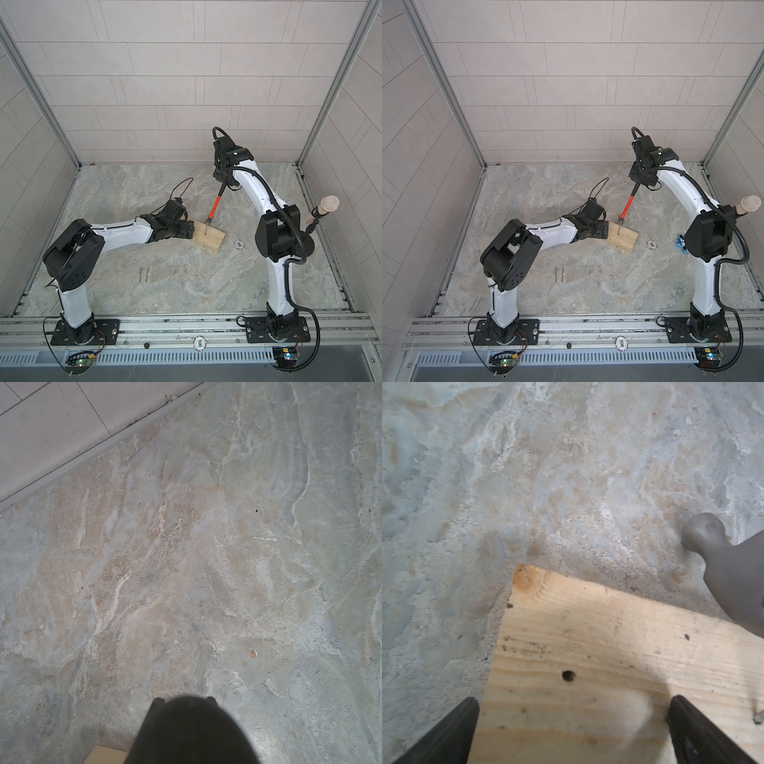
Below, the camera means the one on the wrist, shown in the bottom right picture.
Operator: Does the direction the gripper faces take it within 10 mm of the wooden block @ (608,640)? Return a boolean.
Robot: false
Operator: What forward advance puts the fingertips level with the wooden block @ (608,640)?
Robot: Projected onto the approach axis, the distance from the fingertips to the wooden block @ (608,640) comes to 0.4 in.
